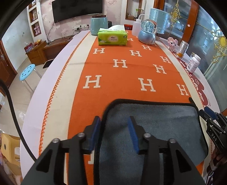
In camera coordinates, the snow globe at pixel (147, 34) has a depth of 35 centimetres.
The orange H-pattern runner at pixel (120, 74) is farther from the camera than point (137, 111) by 7 centimetres.
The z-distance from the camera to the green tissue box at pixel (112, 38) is 32 centimetres.
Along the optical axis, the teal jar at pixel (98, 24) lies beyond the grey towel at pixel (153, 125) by 21 centimetres.
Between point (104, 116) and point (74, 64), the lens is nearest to point (104, 116).
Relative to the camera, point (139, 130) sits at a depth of 9 centimetres.
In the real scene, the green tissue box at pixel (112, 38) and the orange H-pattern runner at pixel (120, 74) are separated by 21 centimetres, point to point.
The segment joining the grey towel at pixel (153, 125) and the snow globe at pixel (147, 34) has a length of 45 centimetres.
